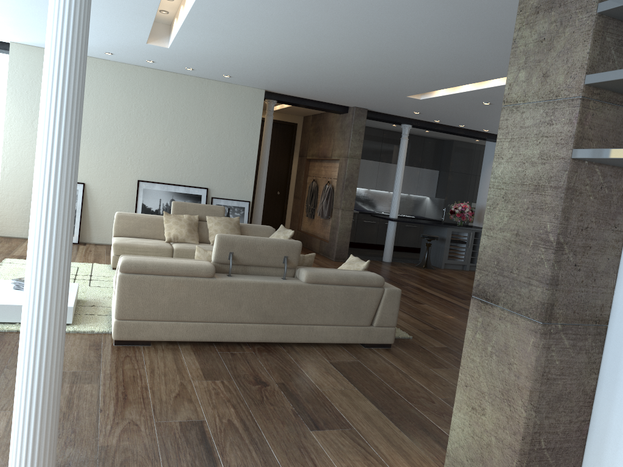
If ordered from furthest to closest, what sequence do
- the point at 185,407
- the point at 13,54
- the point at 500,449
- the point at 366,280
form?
1. the point at 13,54
2. the point at 366,280
3. the point at 185,407
4. the point at 500,449

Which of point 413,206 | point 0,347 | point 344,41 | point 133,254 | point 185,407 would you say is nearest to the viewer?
point 185,407

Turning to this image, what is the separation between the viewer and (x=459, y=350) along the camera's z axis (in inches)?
214

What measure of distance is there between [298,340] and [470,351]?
7.31ft

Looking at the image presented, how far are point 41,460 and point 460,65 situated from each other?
5.50m

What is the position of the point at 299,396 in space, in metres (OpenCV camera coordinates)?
(-0.08, 1.14, 3.77)

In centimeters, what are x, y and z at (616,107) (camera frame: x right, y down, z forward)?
(135, -56, 239)

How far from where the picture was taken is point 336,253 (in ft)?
34.6

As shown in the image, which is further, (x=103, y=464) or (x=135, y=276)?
(x=135, y=276)

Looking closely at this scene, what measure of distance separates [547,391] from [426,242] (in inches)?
384

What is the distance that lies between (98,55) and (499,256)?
7.67 metres

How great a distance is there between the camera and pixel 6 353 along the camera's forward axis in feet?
12.7

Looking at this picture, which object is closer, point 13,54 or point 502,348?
point 502,348

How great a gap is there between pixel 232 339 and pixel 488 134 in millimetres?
8989

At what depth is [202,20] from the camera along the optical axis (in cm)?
562

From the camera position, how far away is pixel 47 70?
220cm

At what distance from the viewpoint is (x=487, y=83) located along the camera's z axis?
7.09 metres

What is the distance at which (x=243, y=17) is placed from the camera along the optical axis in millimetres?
5314

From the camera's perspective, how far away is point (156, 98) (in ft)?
29.5

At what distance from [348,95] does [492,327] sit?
700 cm

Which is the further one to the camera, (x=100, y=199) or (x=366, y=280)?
(x=100, y=199)

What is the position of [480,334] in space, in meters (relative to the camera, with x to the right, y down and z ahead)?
(0.87, 0.52, 2.79)

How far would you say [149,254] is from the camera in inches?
281
